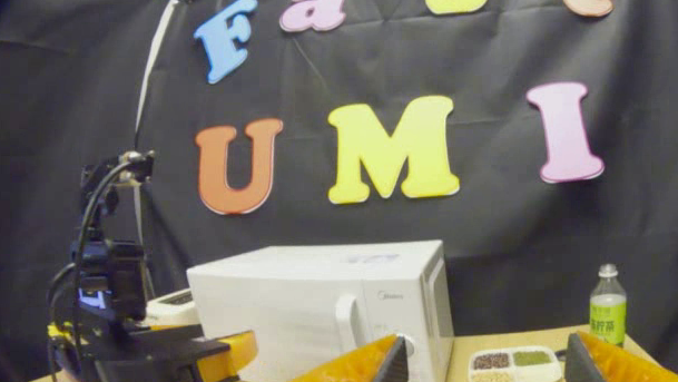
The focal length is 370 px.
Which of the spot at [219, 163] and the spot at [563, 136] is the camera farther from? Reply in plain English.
Looking at the spot at [219, 163] and the spot at [563, 136], the one further back is the spot at [219, 163].

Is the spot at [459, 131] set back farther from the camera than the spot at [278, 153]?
no

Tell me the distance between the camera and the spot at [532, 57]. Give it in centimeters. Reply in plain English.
The picture puts the spot at [532, 57] at a depth of 76.5 centimetres.

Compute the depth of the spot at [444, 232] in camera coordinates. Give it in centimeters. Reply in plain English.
The camera depth at the spot at [444, 232] is 83.2 centimetres.

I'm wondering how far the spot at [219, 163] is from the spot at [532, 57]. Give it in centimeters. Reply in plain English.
The straight-line distance between the spot at [532, 57] and the spot at [219, 163] is 95.2 centimetres.

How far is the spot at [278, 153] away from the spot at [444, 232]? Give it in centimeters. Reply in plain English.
The straight-line distance between the spot at [278, 153] and the spot at [444, 232] is 53.6 centimetres.

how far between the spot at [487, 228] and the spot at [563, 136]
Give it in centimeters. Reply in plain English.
Going straight from the spot at [487, 228] to the spot at [563, 136] covers 32.4 centimetres.

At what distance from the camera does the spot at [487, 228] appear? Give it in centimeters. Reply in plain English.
The camera sees the spot at [487, 228] at a depth of 78.0 centimetres.

